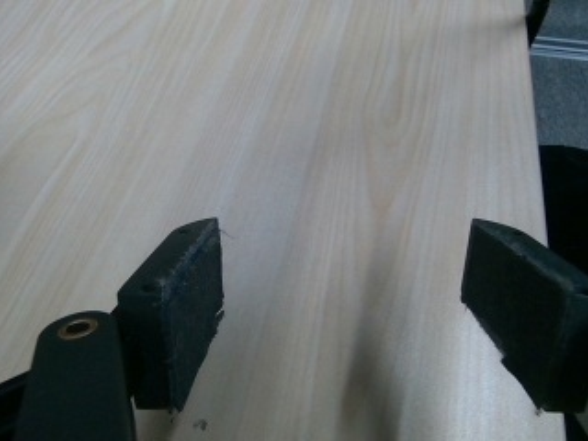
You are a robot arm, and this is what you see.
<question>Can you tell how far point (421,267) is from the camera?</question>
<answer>Approx. 16.0 cm.</answer>
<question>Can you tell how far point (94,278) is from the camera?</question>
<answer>Approx. 17.0 cm.</answer>
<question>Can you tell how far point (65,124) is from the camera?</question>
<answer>Approx. 21.9 cm.</answer>
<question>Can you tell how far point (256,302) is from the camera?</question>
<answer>Approx. 15.9 cm.</answer>
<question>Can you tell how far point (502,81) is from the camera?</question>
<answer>Approx. 21.0 cm.</answer>
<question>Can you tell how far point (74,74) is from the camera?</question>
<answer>Approx. 24.0 cm.</answer>
